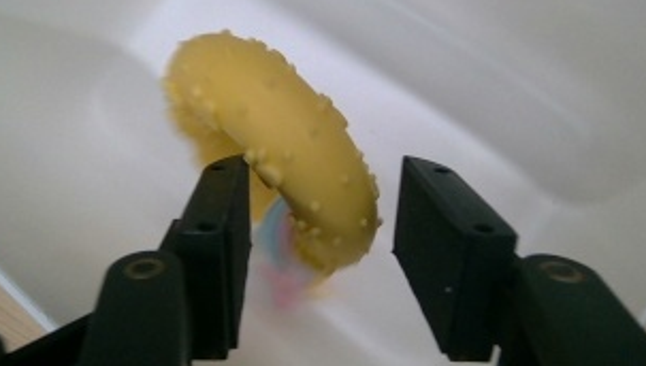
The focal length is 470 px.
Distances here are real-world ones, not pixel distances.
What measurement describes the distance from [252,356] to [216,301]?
159 mm

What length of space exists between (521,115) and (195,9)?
0.595 ft

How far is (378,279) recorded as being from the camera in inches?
8.83

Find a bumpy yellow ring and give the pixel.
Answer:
(269, 143)

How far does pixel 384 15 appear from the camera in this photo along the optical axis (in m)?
0.238

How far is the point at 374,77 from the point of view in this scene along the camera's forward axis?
243mm

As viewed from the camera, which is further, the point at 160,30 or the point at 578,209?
the point at 160,30

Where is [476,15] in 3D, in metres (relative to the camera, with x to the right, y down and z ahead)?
(0.071, -0.078, 0.221)

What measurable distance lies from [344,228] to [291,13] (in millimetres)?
186

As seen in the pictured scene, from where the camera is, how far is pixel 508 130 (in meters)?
0.229

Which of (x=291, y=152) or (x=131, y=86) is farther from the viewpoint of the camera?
(x=131, y=86)

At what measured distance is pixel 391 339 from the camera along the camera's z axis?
0.715 ft

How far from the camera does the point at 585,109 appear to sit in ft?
0.702

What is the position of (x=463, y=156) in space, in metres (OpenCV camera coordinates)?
(0.068, -0.013, 0.233)

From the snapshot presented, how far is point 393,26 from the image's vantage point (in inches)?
9.37

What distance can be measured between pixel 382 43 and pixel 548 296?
7.65 inches

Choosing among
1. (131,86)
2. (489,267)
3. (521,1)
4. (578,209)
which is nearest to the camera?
(489,267)

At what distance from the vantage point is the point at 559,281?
0.070m
